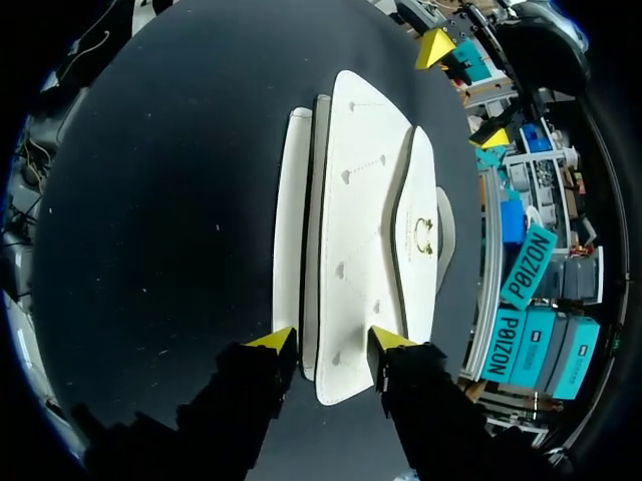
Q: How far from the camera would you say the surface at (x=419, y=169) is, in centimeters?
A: about 14 centimeters
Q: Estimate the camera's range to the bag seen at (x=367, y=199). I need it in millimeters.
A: about 112 millimeters
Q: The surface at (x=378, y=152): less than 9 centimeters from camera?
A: no
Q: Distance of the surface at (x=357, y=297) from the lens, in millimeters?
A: about 108 millimeters
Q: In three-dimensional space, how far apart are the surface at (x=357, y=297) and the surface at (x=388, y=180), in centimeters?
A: about 7 centimeters
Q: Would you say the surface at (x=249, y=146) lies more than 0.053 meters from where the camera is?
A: yes
